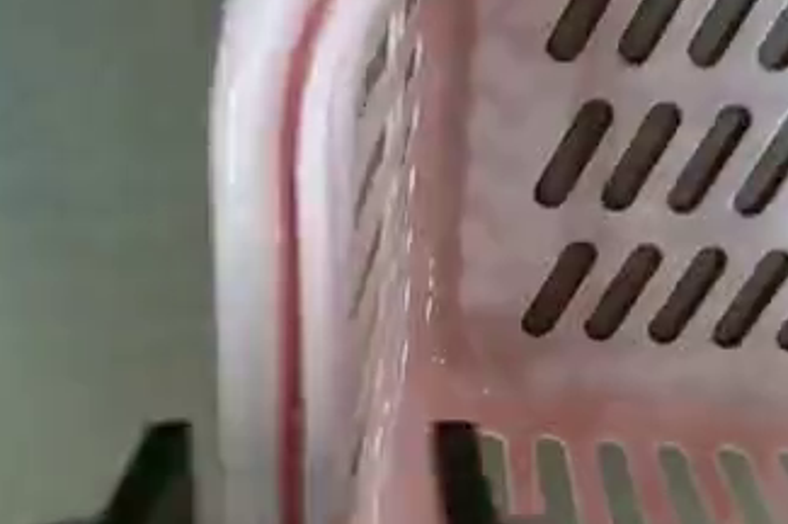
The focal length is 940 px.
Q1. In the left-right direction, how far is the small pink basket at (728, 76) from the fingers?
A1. right: 0.102 meters

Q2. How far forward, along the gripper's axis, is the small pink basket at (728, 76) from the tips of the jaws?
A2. about 0.096 meters

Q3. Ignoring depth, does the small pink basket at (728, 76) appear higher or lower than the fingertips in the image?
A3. higher

